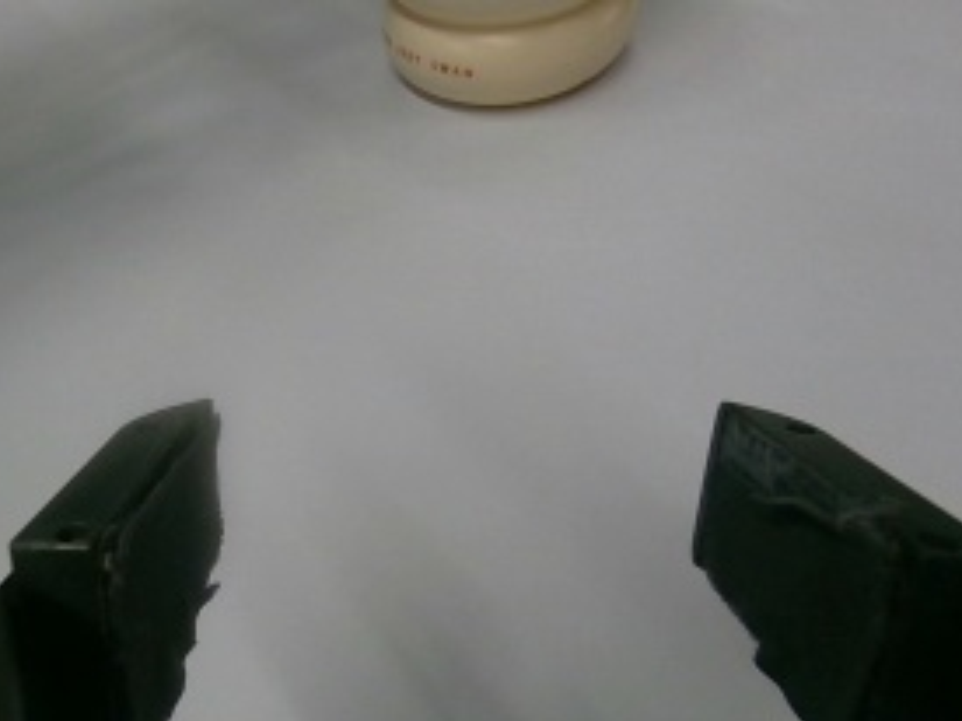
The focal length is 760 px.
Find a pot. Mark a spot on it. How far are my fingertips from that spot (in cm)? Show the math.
Where the fingertips would meet: at (443, 463), depth ≈ 11.2 cm
Pot: at (508, 43), depth ≈ 27.6 cm
Ahead = object depth − fingertip depth = 27.6 − 11.2 = 16.4 cm
Right of the fingertips ≈ 3.7 cm
Down from the fingertips ≈ -14.3 cm
Distance = √(ahead² + right² + down²) = √(16.4² + 3.7² + (-14.3)²) = 22.1 cm
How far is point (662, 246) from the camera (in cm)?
24.4
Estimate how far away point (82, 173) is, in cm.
32.2
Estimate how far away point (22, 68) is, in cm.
39.0
